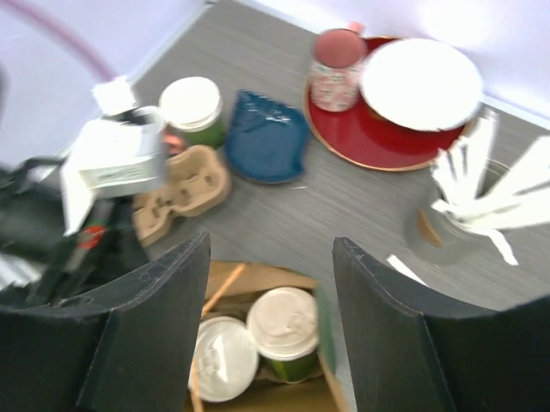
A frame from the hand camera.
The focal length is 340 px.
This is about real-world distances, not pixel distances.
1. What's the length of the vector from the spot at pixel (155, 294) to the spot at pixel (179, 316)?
~2.4 centimeters.
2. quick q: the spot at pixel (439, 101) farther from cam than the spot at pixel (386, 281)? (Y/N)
Y.
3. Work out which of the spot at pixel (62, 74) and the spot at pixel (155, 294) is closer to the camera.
The spot at pixel (155, 294).
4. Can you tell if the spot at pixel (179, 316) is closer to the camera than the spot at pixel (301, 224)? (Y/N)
Y.
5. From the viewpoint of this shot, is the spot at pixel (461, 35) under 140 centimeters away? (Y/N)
Y.
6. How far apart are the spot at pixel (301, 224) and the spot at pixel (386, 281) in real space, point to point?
~47.5 centimeters.
